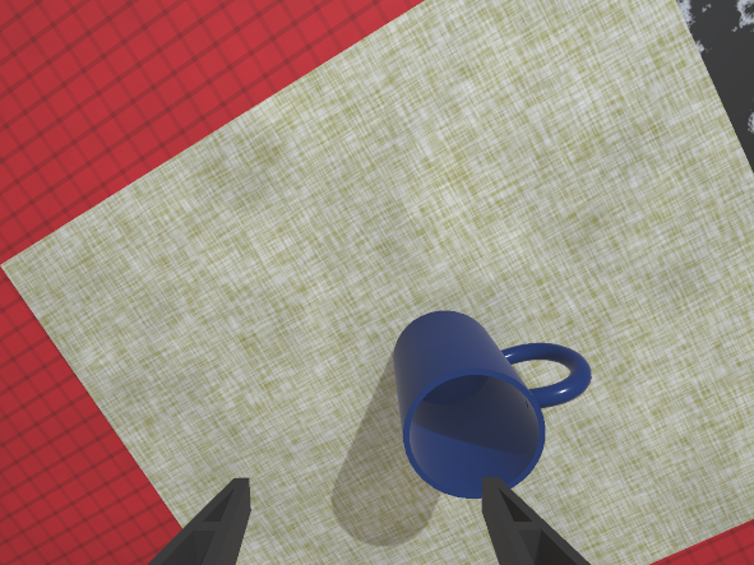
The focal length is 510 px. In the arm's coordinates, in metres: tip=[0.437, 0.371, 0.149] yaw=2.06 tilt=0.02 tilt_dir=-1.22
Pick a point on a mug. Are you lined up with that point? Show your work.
Mug: at (473, 407)
Spot straight below the gripper: (366, 331)
Gap right in the picture ≈ 0.066 m
Gap up in the picture ≈ -0.044 m
Picture right, in the arm's axes = (cos(yaw), sin(yaw)) = (cos(2.06), sin(2.06)) = (-0.470, 0.883)
Picture up, in the arm's axes = (-sin(yaw), cos(yaw)) = (-0.883, -0.470)
Move = gap right × picture right + gap up × picture up = 0.066 × (-0.470, 0.883) + (-0.044) × (-0.883, -0.470) = (0.008, 0.079) m
New position = tip + move = (0.437, 0.371) + (0.008, 0.079) = (0.445, 0.450) m
Distance to move = √(0.008² + 0.079²) = 0.079 m
Lined up (within 0.02 m)? 0.079 ≥ 0.02, so no
